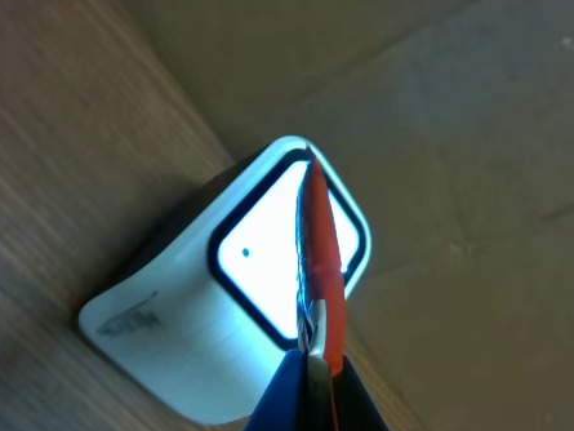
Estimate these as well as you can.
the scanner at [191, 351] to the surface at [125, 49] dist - 19.4 cm
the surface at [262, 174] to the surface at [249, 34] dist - 13.1 cm
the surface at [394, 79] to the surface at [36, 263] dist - 21.4 cm
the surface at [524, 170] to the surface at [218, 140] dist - 20.7 cm
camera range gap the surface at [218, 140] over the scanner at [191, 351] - 13.0 cm
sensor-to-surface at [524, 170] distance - 25.3 cm
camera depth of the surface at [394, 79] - 25.6 cm
